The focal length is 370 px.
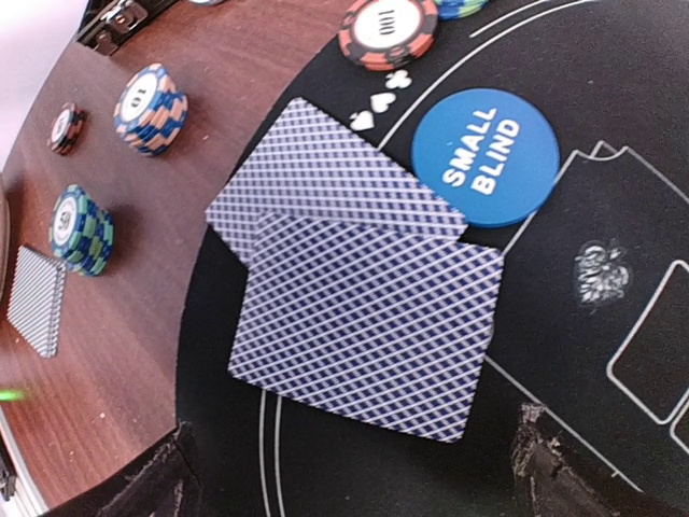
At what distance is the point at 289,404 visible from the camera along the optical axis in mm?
122

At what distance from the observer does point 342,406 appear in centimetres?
11.4

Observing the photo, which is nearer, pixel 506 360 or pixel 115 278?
pixel 506 360

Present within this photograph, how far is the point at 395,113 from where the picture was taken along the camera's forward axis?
0.408 ft

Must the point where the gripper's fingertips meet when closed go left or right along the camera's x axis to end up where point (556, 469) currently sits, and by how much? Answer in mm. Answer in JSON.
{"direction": "right", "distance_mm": 47}

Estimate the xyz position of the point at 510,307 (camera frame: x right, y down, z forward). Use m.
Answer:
(0.049, 0.016, 0.103)

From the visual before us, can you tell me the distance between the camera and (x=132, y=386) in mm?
152

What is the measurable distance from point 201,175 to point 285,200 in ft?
0.168

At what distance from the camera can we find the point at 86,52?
234 millimetres

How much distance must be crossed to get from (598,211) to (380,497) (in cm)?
11.9

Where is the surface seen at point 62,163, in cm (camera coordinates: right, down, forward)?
(-21.4, -6.9, 20.9)

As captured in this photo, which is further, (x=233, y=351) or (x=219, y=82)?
(x=219, y=82)

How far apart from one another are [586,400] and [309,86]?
6.00 inches

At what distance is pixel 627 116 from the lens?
3.80 inches

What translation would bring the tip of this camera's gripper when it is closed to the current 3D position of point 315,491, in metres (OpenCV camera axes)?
(-0.014, 0.031, 0.021)

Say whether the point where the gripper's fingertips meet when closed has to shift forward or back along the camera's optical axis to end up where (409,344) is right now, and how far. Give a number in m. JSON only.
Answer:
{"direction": "forward", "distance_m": 0.018}

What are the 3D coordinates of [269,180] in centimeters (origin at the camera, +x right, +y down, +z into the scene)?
(-3.1, -2.9, 13.6)

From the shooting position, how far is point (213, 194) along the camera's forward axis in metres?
0.149

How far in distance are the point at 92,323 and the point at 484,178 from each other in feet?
0.682

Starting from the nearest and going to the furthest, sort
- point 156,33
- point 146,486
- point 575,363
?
point 146,486 → point 575,363 → point 156,33

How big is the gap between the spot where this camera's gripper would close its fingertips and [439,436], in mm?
29

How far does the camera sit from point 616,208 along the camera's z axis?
0.095 m

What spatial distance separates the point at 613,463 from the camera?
0.083 meters

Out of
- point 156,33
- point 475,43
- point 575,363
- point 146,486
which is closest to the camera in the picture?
point 146,486

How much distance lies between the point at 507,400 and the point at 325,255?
7.6cm

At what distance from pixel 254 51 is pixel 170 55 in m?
0.070

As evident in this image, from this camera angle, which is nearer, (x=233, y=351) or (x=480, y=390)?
(x=480, y=390)
